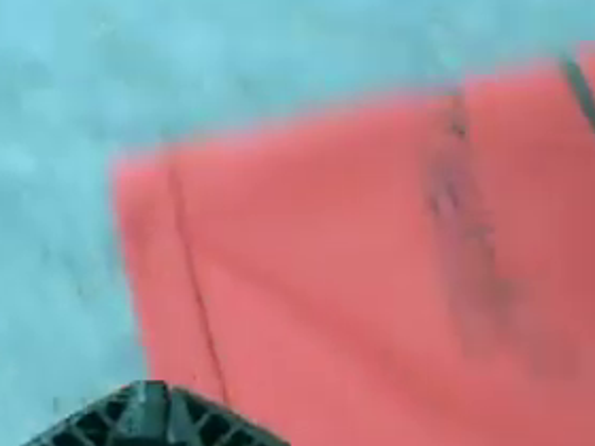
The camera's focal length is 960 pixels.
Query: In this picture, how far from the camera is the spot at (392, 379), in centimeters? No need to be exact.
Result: 24 cm.
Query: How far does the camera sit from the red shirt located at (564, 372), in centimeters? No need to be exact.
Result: 23 cm.
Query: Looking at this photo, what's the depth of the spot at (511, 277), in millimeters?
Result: 237 mm.
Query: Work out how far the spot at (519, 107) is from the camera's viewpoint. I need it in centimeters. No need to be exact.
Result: 24 cm.
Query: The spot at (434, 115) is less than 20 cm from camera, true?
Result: No.
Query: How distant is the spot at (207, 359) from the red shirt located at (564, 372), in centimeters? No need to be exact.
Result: 9 cm.
